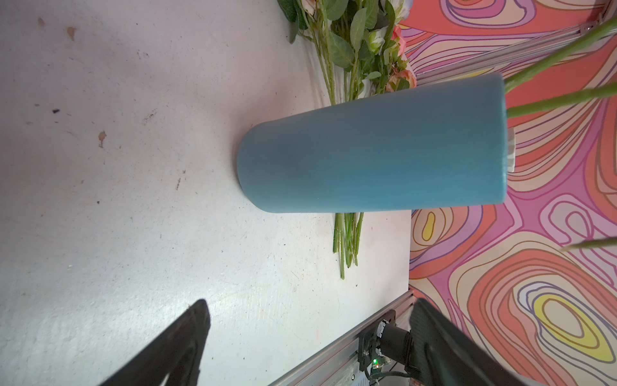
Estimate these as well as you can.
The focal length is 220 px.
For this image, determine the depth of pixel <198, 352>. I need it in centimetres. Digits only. 8.6
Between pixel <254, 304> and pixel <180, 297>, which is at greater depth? pixel <254, 304>
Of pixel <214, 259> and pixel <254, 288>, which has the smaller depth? pixel <214, 259>
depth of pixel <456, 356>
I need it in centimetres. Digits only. 6.8
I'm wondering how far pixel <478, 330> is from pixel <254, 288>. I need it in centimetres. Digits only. 72.6
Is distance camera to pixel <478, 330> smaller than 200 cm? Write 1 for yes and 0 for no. 1
